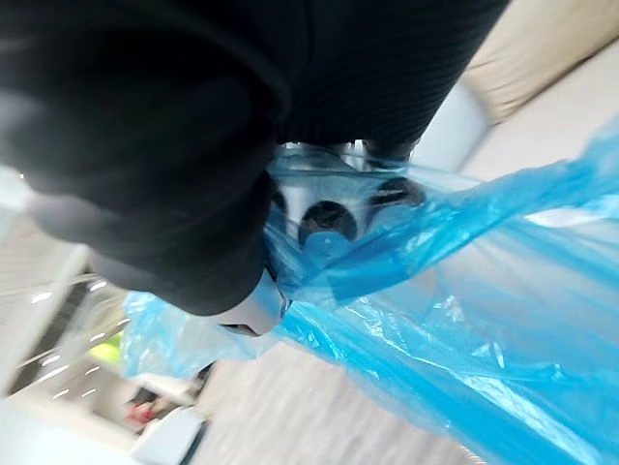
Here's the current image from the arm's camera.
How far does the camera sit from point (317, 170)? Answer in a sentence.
The depth is 8.7cm.
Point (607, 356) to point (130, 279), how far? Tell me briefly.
roughly 21.6cm
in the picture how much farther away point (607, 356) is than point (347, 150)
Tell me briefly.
Estimated 6.0cm.
